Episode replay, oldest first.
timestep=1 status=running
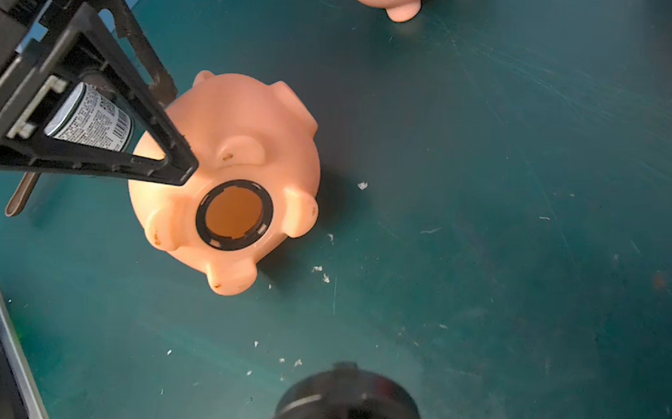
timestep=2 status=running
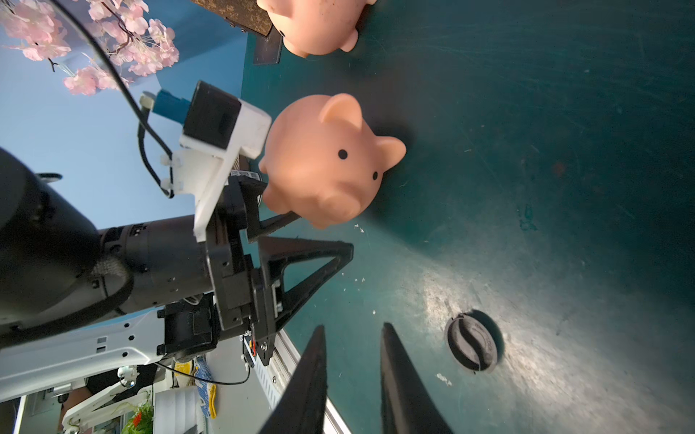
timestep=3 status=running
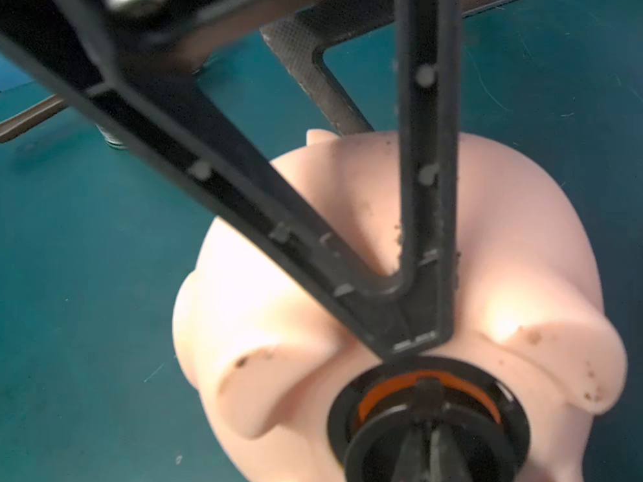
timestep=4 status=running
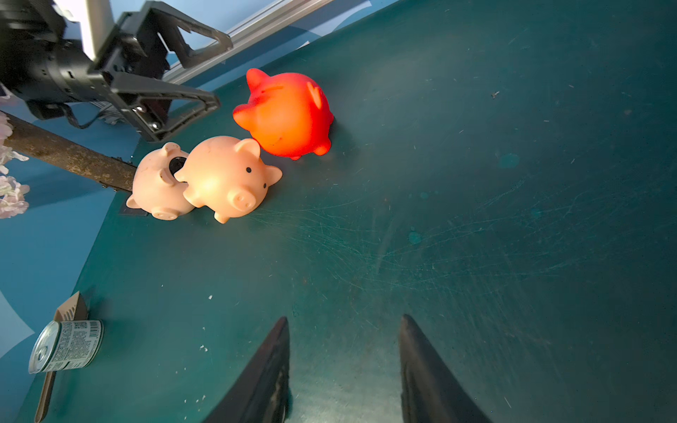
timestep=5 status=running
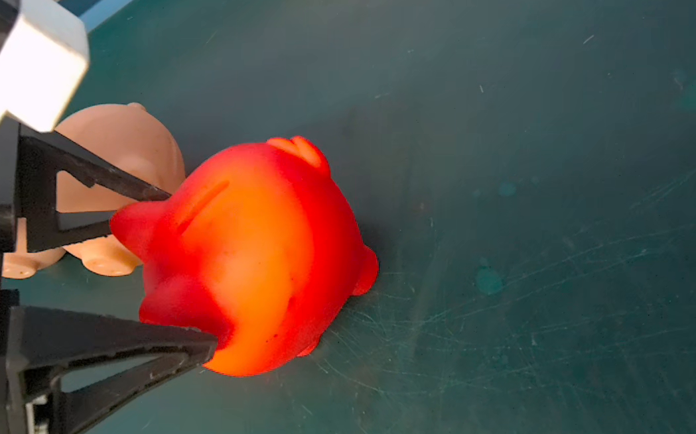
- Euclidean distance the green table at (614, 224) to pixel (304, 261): 0.140 metres
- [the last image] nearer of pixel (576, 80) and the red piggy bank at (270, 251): the red piggy bank at (270, 251)
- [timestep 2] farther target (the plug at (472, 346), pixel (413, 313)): pixel (413, 313)
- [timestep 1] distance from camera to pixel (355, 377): 0.091 metres
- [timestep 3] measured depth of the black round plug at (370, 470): 0.095 metres
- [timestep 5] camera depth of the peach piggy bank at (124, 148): 0.297 metres
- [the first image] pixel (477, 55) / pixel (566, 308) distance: 0.172 metres
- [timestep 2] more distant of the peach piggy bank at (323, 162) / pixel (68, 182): pixel (68, 182)
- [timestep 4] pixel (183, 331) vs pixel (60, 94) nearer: pixel (60, 94)
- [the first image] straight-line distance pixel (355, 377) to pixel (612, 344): 0.165 metres
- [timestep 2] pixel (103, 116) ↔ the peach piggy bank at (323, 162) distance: 0.643 metres
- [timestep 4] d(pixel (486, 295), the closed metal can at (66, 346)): 0.651 metres
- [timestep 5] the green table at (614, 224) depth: 0.220 metres
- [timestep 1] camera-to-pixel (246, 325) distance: 0.292 metres
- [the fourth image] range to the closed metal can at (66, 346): 0.409 metres
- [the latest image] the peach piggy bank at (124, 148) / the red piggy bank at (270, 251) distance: 0.169 metres
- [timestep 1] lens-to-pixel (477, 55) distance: 0.307 metres
